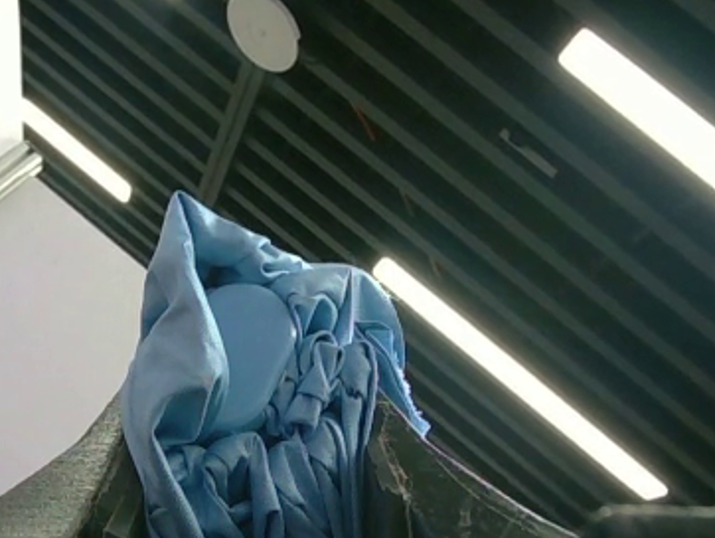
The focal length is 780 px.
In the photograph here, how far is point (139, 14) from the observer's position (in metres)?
2.271

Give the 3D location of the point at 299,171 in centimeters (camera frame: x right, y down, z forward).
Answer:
(-18.4, -30.0, 240.2)

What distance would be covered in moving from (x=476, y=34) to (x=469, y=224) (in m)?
0.549

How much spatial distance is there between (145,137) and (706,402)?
1911 millimetres

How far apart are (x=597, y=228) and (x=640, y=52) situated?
1.694 feet

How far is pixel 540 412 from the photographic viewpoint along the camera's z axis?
250.0 centimetres

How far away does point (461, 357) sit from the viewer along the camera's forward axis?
8.326ft

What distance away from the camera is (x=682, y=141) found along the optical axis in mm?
1741

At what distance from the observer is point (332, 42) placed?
2086mm

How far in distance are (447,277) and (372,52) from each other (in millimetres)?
740

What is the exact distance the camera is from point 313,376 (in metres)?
0.103

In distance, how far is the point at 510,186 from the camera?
7.074 feet

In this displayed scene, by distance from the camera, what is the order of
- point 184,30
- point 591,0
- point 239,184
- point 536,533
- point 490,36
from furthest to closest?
point 239,184 > point 184,30 > point 490,36 > point 591,0 > point 536,533

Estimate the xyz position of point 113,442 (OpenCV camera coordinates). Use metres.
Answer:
(-0.034, 0.024, 0.103)

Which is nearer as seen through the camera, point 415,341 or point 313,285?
point 313,285

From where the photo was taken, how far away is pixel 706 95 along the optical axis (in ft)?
5.545

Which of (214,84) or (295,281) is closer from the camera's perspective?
(295,281)

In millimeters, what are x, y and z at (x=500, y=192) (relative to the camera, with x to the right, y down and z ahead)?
(378, -203, 2149)

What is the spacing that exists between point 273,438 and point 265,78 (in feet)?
7.265

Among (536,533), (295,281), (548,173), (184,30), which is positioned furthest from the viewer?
(184,30)

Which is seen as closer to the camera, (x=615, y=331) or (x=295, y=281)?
(x=295, y=281)

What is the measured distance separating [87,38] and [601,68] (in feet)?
5.136

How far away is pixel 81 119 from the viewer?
2649 mm
